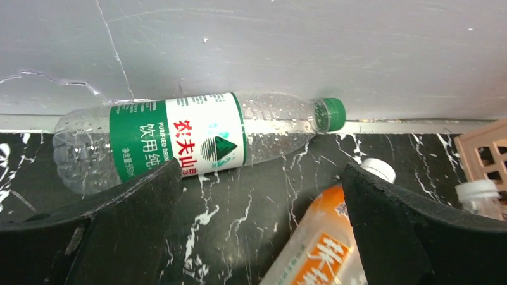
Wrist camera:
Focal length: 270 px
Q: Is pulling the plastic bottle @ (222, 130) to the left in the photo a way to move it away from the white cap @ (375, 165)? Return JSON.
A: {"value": "yes"}
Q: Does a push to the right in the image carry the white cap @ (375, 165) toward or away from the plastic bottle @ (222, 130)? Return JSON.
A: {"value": "away from"}
